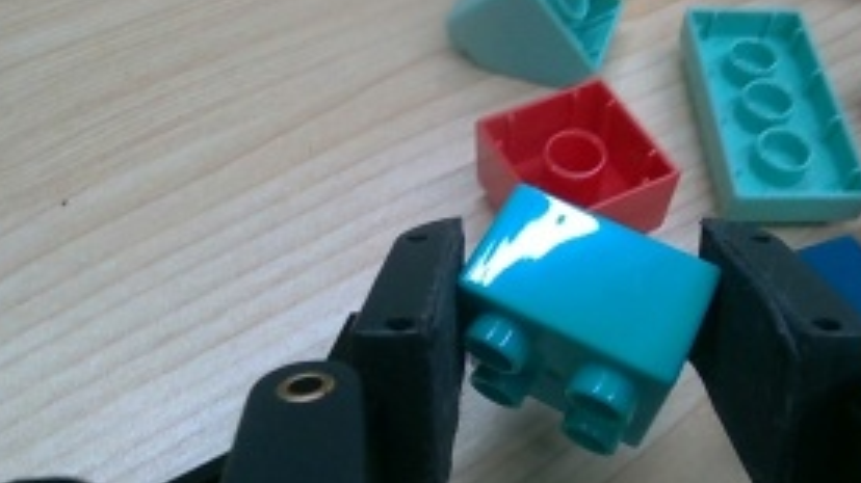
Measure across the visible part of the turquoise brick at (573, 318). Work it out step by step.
Actual size ~ 2.8 cm
Edges: (469, 266), (679, 371)
Size in pixels = sqrt((679 - 469)**2 + (371 - 266)**2) = 235 px
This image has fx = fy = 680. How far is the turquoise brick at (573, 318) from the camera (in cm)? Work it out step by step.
Distance from the camera = focal length * actual size / size in pixels = 680 * 2.8 / 235 = 8.1 cm
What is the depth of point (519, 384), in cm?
9.3
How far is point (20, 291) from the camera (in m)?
0.143
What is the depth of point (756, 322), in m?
0.079
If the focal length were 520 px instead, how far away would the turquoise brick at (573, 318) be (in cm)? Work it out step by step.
Distance from the camera = focal length * actual size / size in pixels = 520 * 2.8 / 235 = 6.2 cm
